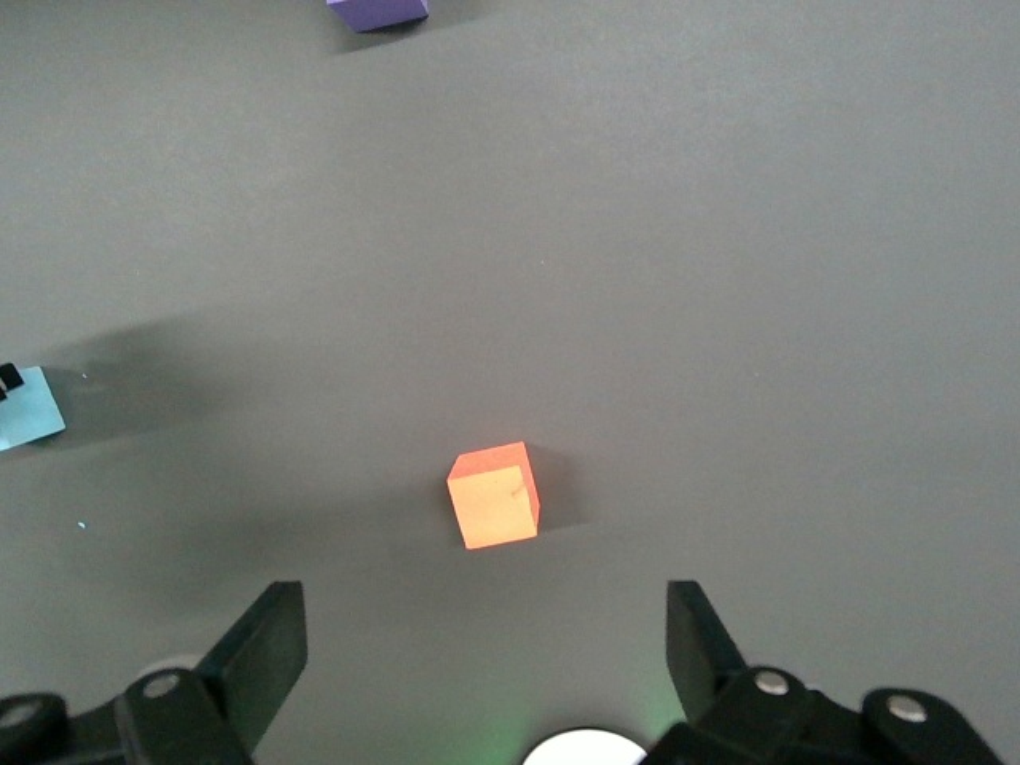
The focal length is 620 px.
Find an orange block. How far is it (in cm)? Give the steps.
Location: (493, 496)
Endpoints: (484, 450), (504, 544)
Apparent size = sqrt((504 - 484)**2 + (544 - 450)**2) = 96 px
Physical size ~ 8.1 cm
Depth = focal length * physical size / apparent size = 620 * 8.1 / 96 = 52.3 cm
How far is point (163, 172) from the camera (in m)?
0.515
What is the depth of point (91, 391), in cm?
56.3
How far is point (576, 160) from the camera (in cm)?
49.1
